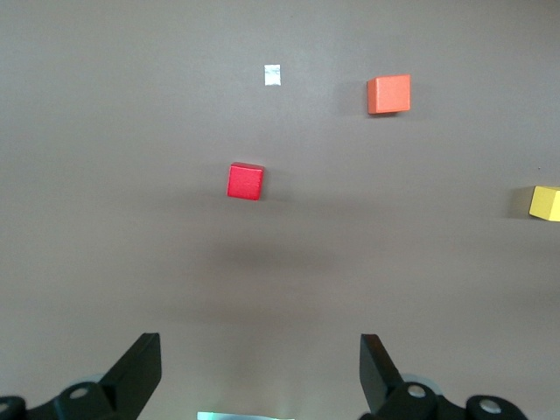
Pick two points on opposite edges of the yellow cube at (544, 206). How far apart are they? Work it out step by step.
Actual size ~ 5.3 cm
Edges: (544, 186), (544, 219)
Size in the image = 219 - 186 = 33 px
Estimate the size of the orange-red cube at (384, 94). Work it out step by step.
Actual size ~ 6.0 cm
Edges: (367, 94), (409, 94)
Size in the image = 409 - 367 = 42 px
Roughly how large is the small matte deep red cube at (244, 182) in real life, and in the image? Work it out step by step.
Actual size ~ 5.2 cm
Edges: (242, 197), (248, 164)
Size in the image = sqrt((248 - 242)**2 + (197 - 164)**2) = 34 px
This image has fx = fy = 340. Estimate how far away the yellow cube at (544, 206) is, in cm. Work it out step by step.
Distance = focal length * actual size / size in the image = 340 * 5.3 / 33 = 54.6 cm
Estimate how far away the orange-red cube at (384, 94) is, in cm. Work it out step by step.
Distance = focal length * actual size / size in the image = 340 * 6.0 / 42 = 48.6 cm
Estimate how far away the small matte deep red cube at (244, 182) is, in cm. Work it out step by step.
Distance = focal length * actual size / size in the image = 340 * 5.2 / 34 = 52.0 cm
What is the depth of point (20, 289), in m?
0.606
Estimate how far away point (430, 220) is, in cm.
58.1
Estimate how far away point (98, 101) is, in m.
0.531
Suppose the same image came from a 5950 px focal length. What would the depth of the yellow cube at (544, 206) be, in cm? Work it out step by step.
Distance = focal length * actual size / size in the image = 5950 * 5.3 / 33 = 955.6 cm
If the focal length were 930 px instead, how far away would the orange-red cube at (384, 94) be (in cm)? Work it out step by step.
Distance = focal length * actual size / size in the image = 930 * 6.0 / 42 = 132.9 cm
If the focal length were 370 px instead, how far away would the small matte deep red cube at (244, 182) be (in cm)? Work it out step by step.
Distance = focal length * actual size / size in the image = 370 * 5.2 / 34 = 56.6 cm
